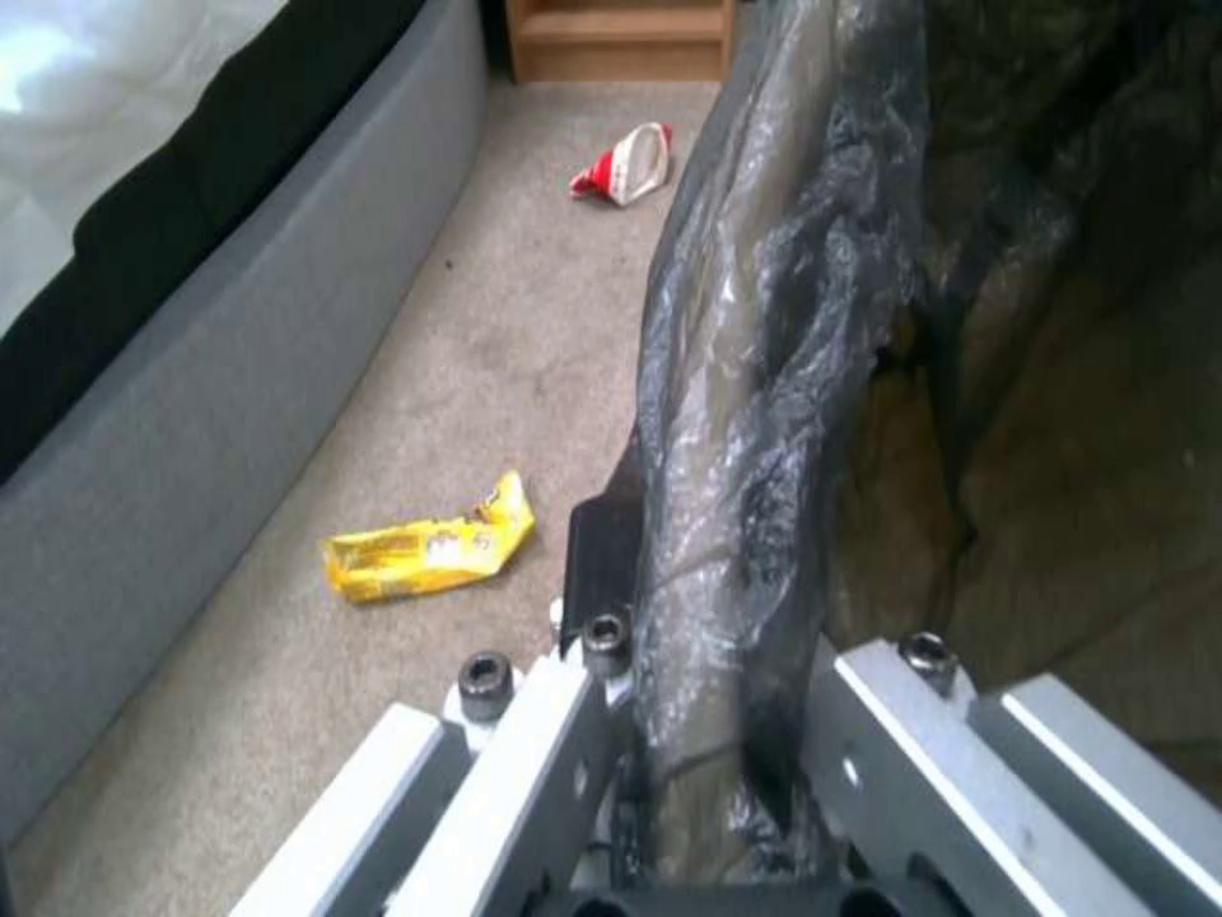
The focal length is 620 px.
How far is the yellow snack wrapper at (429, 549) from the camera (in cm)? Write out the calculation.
Actual size ≈ 18.4 cm
Opposite edges: (332, 587), (531, 511)
Apparent size = √((531 - 332)² + (587 - 511)²) = 213 px
Depth = focal length × actual size / apparent size = 620 × 18.4 / 213 = 53.6 cm
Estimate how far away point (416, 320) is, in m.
0.802
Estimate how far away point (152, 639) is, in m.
0.541
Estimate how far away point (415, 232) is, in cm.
82.8
